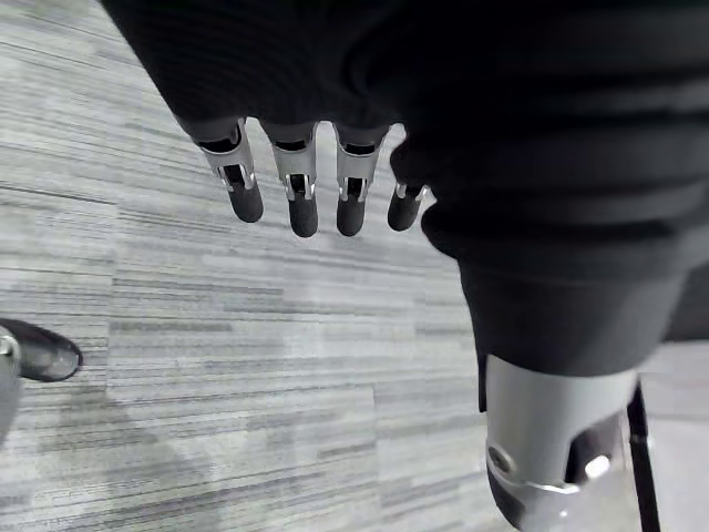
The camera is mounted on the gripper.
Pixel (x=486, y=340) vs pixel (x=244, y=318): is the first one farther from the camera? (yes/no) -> No.
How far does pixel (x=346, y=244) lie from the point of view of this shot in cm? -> I'd estimate 69.1 cm.
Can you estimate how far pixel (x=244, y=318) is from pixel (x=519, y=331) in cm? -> Roughly 55.6 cm.
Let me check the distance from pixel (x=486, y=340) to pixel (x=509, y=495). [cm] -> Around 5.3 cm, point to point.
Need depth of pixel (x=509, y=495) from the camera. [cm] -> It's 9.7 cm away.
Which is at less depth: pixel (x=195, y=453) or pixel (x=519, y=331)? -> Going with pixel (x=519, y=331).
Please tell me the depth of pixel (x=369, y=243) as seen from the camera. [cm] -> The camera is 71.8 cm from pixel (x=369, y=243).
